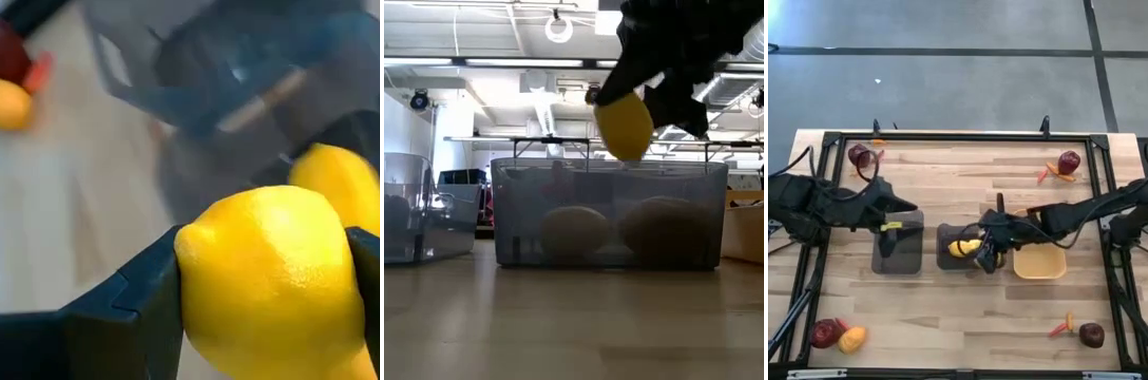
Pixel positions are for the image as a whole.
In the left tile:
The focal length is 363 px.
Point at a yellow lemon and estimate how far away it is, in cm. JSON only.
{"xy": [268, 274], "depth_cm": 8.3}
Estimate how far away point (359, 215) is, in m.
0.177
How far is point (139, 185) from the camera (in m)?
0.309
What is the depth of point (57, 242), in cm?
32.8
